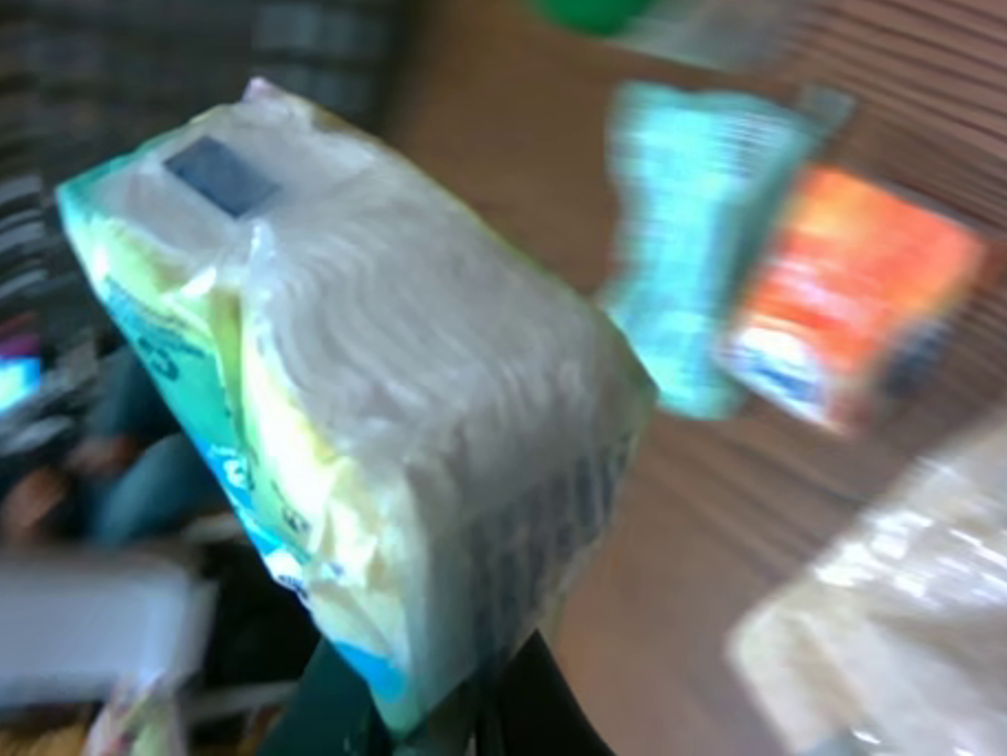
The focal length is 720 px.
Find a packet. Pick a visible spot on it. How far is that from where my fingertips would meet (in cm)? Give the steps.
Where the fingertips would meet: pixel (455, 618), depth ≈ 9.5 cm
Packet: pixel (867, 274), depth ≈ 21.0 cm
Forward = object depth - fingertip depth = 21.0 - 9.5 = 11.5 cm
Right of the fingertips ≈ 12.1 cm
Down from the fingertips ≈ -5.9 cm
Total distance = √(forward² + right² + down²) = √(11.5² + 12.1² + (-5.9)²) = 17.7 cm
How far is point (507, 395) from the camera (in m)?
0.068
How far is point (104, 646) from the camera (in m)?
0.361
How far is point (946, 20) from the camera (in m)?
0.216
